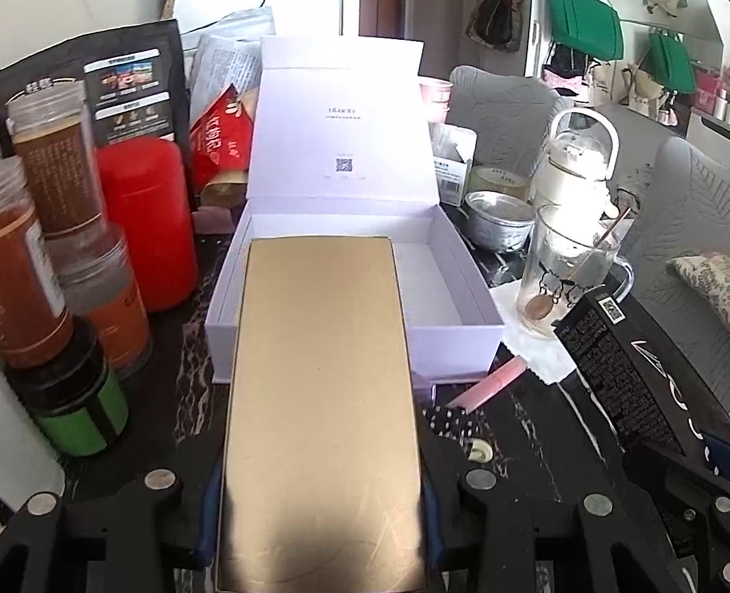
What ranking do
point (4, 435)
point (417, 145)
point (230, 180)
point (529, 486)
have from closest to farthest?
point (4, 435) < point (529, 486) < point (230, 180) < point (417, 145)

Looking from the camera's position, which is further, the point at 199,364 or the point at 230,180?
the point at 230,180

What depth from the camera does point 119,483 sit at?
0.215 meters

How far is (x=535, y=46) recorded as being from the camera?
164.4 cm

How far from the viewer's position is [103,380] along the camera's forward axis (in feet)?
0.727

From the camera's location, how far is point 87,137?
214 millimetres

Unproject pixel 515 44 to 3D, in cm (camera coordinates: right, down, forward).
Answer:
(86.8, -136.1, 181.4)

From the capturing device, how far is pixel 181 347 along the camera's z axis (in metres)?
0.325

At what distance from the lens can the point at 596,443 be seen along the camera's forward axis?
0.276 meters

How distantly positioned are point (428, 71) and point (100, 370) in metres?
3.634

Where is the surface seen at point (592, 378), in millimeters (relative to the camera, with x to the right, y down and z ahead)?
(90, 32, 141)

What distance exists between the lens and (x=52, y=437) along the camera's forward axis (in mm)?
202

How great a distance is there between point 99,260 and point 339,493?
0.246 metres

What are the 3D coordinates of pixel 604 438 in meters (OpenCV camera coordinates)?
(0.201, 0.115, 0.280)

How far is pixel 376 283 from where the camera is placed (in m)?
0.114

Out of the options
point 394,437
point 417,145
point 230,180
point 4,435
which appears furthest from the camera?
point 417,145

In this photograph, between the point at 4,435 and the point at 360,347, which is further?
the point at 4,435

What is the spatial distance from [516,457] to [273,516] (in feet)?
0.792

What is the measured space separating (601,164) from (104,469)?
1.933ft

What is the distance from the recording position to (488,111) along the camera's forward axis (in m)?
0.869

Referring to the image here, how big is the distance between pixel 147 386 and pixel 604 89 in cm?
248.3

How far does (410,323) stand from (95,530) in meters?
0.330

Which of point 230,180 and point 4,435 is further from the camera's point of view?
point 230,180
